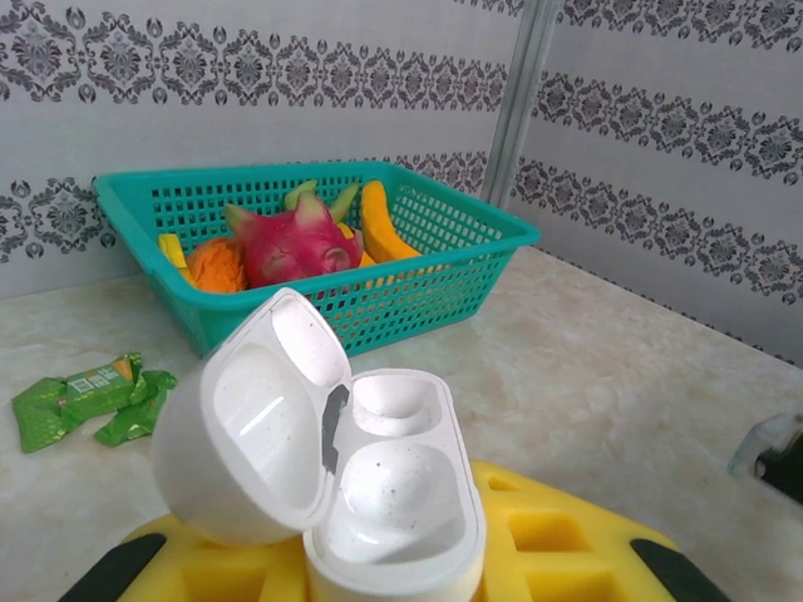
(1) The white charging case at (277, 445) won't move. To reach it, does the teal basket at (383, 304) go up or down in the image?
[A] up
[B] down
Solution: B
(2) Would the lid turn out too wide for fingers spreading to 1 centimetre?
[A] Yes
[B] No
Solution: A
(3) Imagine the robot picked up the white charging case at (277, 445) and placed it at the teal basket at (383, 304). Would it have moved the object closer to the camera or farther from the camera?
[A] farther
[B] closer
Solution: A
